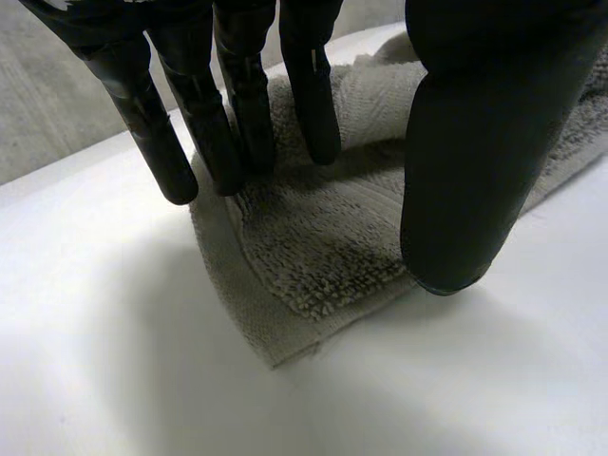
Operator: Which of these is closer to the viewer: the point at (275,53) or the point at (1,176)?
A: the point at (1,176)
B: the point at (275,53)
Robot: A
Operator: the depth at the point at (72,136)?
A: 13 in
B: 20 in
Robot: B
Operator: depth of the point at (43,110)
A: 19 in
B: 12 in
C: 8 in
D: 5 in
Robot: A
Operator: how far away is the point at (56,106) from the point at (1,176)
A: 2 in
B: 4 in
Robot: B
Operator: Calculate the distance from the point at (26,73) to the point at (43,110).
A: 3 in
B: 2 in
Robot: B
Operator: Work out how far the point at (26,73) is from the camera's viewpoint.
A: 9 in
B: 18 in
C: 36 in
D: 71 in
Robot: B
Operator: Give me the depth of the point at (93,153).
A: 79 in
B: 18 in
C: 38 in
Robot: B
